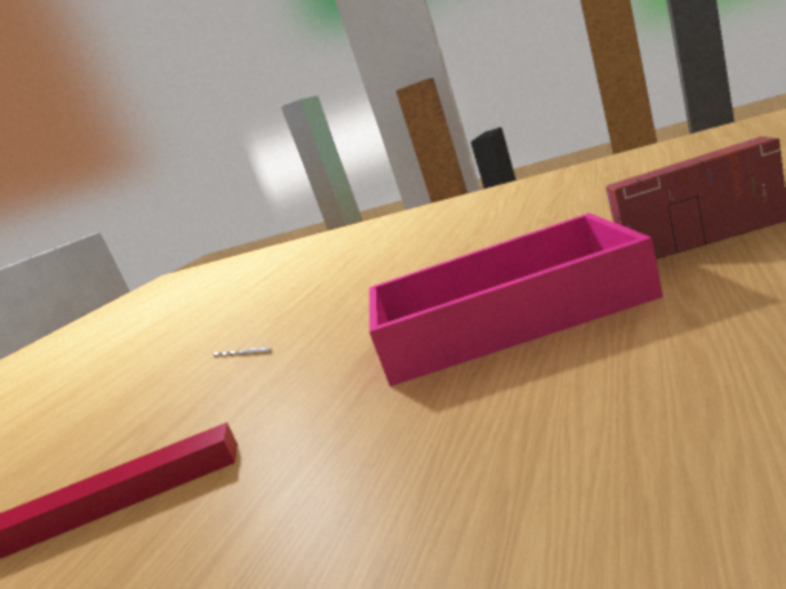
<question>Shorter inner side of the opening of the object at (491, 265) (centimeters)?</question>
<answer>6.5 cm</answer>
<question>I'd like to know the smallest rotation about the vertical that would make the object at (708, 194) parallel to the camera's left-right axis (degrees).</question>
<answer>3 degrees</answer>
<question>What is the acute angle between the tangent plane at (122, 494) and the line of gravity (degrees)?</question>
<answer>0 degrees</answer>
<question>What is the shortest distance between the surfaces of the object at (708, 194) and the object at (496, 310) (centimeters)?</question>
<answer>0.7 cm</answer>
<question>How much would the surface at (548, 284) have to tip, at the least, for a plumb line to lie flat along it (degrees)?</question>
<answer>0 degrees</answer>
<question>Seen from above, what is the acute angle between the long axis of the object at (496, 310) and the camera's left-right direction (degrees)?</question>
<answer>2 degrees</answer>
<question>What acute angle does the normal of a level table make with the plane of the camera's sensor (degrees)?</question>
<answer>17 degrees</answer>
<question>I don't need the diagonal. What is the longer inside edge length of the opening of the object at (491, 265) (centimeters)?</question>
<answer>12.4 cm</answer>
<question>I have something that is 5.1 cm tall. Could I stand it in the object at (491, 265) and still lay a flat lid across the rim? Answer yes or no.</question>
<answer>No</answer>
